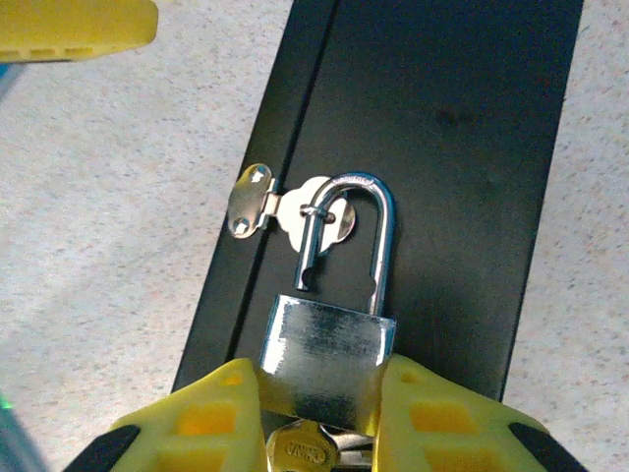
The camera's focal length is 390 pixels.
Seen from the camera, of pixel (417, 173) and pixel (143, 283) the further one is pixel (143, 283).
Along the camera's viewing axis, pixel (353, 164) is 10.9 cm out.
Along the camera's viewing axis, pixel (164, 256) is 33.4 cm out.
Behind pixel (73, 39), at a greater camera distance, sits pixel (549, 354), by 10.4 cm.
By my estimate, pixel (313, 31) is 12.1 cm from the camera.
